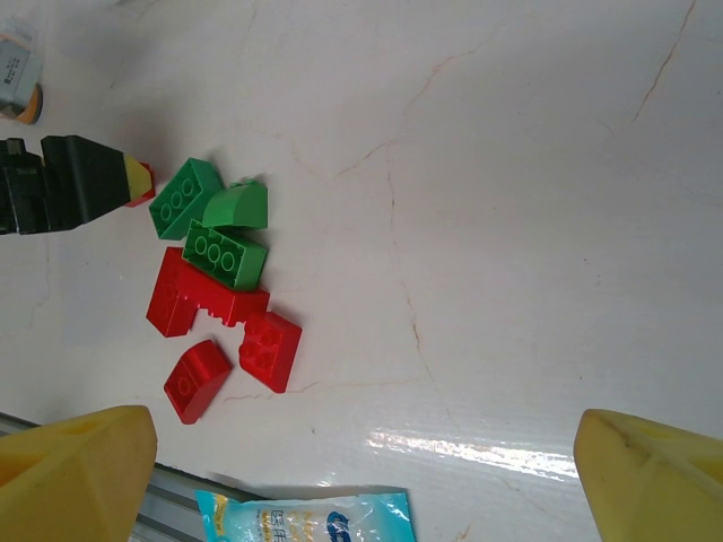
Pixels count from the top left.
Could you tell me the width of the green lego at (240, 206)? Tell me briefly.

I'd say 3.9cm.

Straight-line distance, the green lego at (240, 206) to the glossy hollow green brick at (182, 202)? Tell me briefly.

Roughly 6.7cm.

